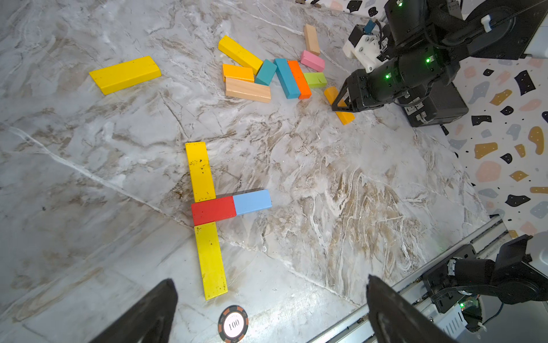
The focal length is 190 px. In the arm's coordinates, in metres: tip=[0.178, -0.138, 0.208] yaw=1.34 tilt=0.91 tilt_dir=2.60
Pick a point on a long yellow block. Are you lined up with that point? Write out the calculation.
Long yellow block: pixel (115, 77)
Going straight down, the gripper lands at: (220, 270)
Offset right in the image ≈ -0.179 m
Offset up in the image ≈ 0.251 m
Image right, in the arm's axes = (cos(yaw), sin(yaw)) = (cos(1.34), sin(1.34)) = (0.229, 0.973)
Image up, in the arm's axes = (-sin(yaw), cos(yaw)) = (-0.973, 0.229)
Move = offset right × image right + offset up × image up = -0.179 × (0.229, 0.973) + 0.251 × (-0.973, 0.229) = (-0.285, -0.117) m
New position = tip + move = (0.178, -0.138) + (-0.285, -0.117) = (-0.107, -0.255) m
Length of the move = √((-0.285)² + (-0.117)²) = 0.308 m
Lined up (within 0.02 m)? 0.308 ≥ 0.02, so no
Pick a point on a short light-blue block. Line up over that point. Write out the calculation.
Short light-blue block: pixel (252, 201)
Going straight down, the gripper lands at: (220, 270)
Offset right in the image ≈ 0.039 m
Offset up in the image ≈ 0.091 m
Image right, in the arm's axes = (cos(yaw), sin(yaw)) = (cos(1.34), sin(1.34)) = (0.229, 0.973)
Image up, in the arm's axes = (-sin(yaw), cos(yaw)) = (-0.973, 0.229)
Move = offset right × image right + offset up × image up = 0.039 × (0.229, 0.973) + 0.091 × (-0.973, 0.229) = (-0.080, 0.059) m
New position = tip + move = (0.178, -0.138) + (-0.080, 0.059) = (0.098, -0.079) m
Length of the move = √((-0.080)² + 0.059²) = 0.099 m
Already lined up (within 0.02 m)? 0.099 ≥ 0.02, so no
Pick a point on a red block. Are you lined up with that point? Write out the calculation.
Red block: pixel (214, 210)
Going straight down, the gripper lands at: (220, 270)
Offset right in the image ≈ -0.017 m
Offset up in the image ≈ 0.075 m
Image right, in the arm's axes = (cos(yaw), sin(yaw)) = (cos(1.34), sin(1.34)) = (0.229, 0.973)
Image up, in the arm's axes = (-sin(yaw), cos(yaw)) = (-0.973, 0.229)
Move = offset right × image right + offset up × image up = -0.017 × (0.229, 0.973) + 0.075 × (-0.973, 0.229) = (-0.077, 0.001) m
New position = tip + move = (0.178, -0.138) + (-0.077, 0.001) = (0.101, -0.137) m
Length of the move = √((-0.077)² + 0.001²) = 0.077 m
Lined up (within 0.02 m)? 0.077 ≥ 0.02, so no
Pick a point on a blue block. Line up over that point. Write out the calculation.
Blue block: pixel (267, 70)
Going straight down, the gripper lands at: (220, 270)
Offset right in the image ≈ 0.060 m
Offset up in the image ≈ 0.355 m
Image right, in the arm's axes = (cos(yaw), sin(yaw)) = (cos(1.34), sin(1.34)) = (0.229, 0.973)
Image up, in the arm's axes = (-sin(yaw), cos(yaw)) = (-0.973, 0.229)
Move = offset right × image right + offset up × image up = 0.060 × (0.229, 0.973) + 0.355 × (-0.973, 0.229) = (-0.332, 0.140) m
New position = tip + move = (0.178, -0.138) + (-0.332, 0.140) = (-0.154, 0.002) m
Length of the move = √((-0.332)² + 0.140²) = 0.360 m
Already lined up (within 0.02 m)? 0.360 ≥ 0.02, so no
